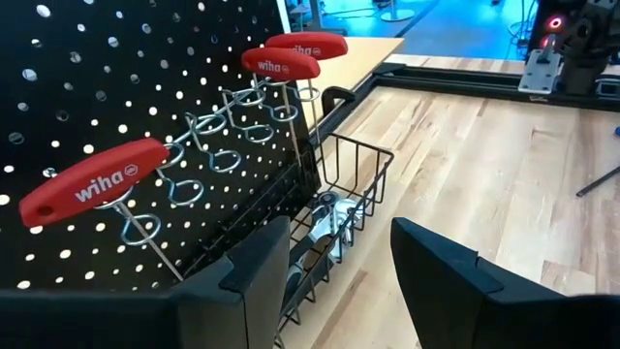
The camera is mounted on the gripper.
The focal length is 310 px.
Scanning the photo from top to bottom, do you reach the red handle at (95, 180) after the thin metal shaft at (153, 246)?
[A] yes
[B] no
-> B
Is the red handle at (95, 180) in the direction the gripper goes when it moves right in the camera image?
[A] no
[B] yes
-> A
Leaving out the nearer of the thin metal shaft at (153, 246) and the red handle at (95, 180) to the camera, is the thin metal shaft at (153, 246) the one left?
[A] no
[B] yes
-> B
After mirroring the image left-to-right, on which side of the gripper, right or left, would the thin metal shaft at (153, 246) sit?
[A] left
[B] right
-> B
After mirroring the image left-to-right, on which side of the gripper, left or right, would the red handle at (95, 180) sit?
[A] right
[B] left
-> A
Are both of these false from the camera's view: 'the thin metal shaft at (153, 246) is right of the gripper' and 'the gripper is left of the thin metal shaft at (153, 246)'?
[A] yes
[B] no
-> A
